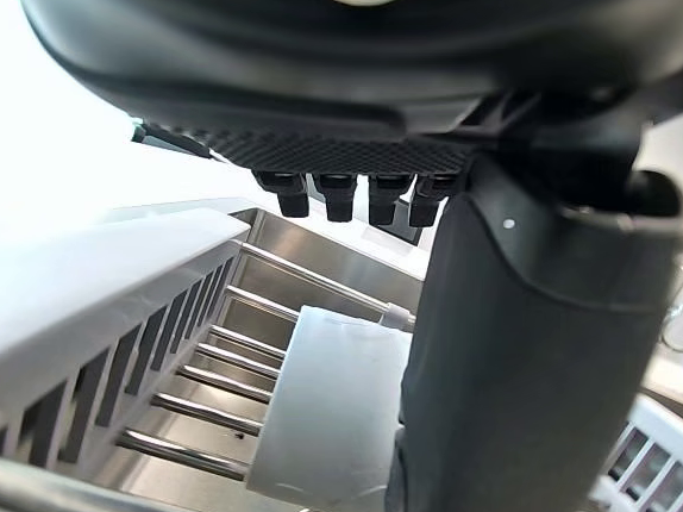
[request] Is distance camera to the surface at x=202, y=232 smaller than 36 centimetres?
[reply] Yes.
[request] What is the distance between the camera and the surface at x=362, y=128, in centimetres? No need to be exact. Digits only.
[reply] 6
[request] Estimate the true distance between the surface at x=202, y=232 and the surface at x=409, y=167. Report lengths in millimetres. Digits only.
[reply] 107
